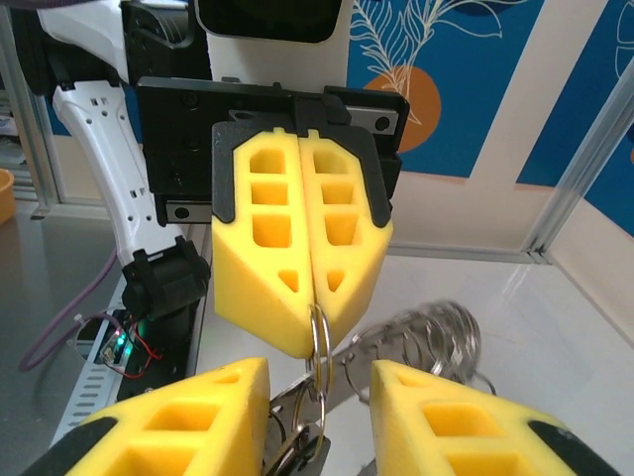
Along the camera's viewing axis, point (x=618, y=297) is 723 mm out.
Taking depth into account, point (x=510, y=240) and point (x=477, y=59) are 445 mm apart.
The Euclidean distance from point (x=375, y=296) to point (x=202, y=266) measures 313 mm.
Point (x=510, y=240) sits 913 mm from the camera.
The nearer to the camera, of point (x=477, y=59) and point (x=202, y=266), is point (x=202, y=266).
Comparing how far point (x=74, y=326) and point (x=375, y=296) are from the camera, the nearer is point (x=74, y=326).
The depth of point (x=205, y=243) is 664 mm.
